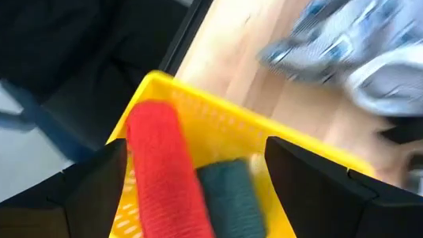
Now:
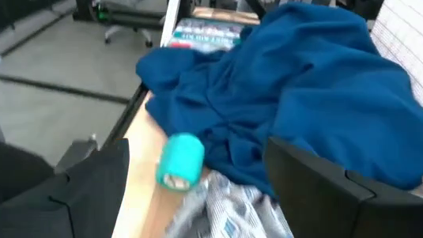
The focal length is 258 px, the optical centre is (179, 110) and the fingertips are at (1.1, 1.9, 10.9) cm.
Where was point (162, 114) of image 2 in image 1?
out of view
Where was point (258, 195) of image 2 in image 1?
out of view
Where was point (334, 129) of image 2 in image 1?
out of view
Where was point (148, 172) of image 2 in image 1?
out of view
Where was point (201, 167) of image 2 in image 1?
out of view
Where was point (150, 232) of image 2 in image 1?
[285, 3]
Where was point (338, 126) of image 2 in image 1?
out of view
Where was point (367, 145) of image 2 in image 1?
out of view
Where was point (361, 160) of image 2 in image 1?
out of view
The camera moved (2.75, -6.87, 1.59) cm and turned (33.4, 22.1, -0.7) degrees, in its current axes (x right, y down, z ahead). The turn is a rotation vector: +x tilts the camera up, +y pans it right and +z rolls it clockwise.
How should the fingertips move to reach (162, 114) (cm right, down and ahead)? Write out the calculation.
In image 1: out of view, so can't triangulate
Depth by eye ≈ 37.0 cm
Right of the camera = (x − centre x) × depth / focal length = (162 − 179) × 37.0 / 258 = -2.4 cm
Down from the camera = (y − centre y) × depth / focal length = (114 − 110) × 37.0 / 258 = 0.6 cm
Offset = (right, down, depth) − fingertips = (-2.4, 0.6, 37.0) − (1.1, 1.9, 10.9) = (-3.5, -1.3, 26.1) cm
Between the fingers? no
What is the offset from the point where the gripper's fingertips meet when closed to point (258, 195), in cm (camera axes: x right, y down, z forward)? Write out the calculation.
In image 1: out of view, so can't triangulate
Depth by eye ≈ 25.4 cm
Right of the camera = (x − centre x) × depth / focal length = (258 − 179) × 25.4 / 258 = 7.8 cm
Down from the camera = (y − centre y) × depth / focal length = (195 − 110) × 25.4 / 258 = 8.4 cm
Offset = (right, down, depth) − fingertips = (7.8, 8.4, 25.4) − (1.1, 1.9, 10.9) = (6.7, 6.5, 14.5) cm
Between the fingers? no
